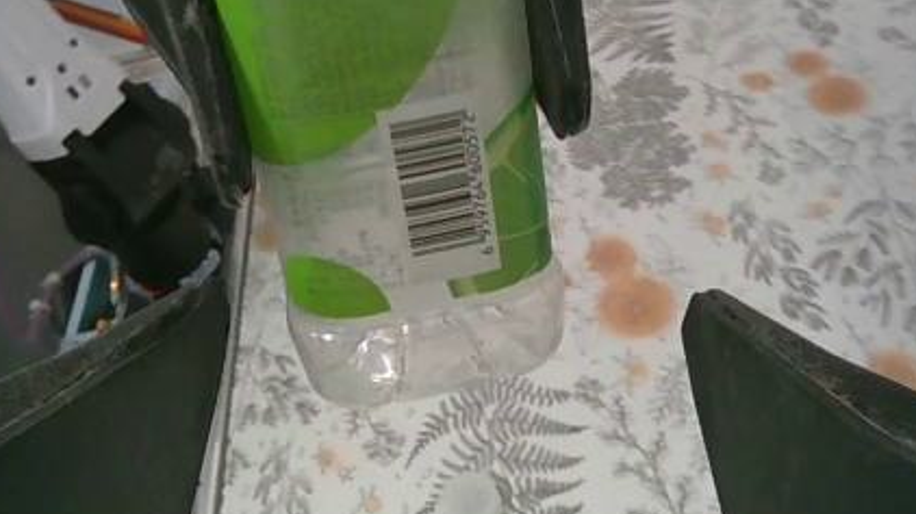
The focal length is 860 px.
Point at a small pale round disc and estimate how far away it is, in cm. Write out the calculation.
Pixel: (472, 499)
Edges: (437, 506), (502, 506)
Apparent size = 502 - 437 = 65 px
Real size ≈ 3.5 cm
Depth = focal length × real size / apparent size = 860 × 3.5 / 65 = 46.3 cm
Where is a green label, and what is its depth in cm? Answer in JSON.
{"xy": [374, 48], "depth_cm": 13.8}
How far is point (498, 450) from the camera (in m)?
0.464
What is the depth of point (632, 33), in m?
0.689
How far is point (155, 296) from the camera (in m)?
0.590
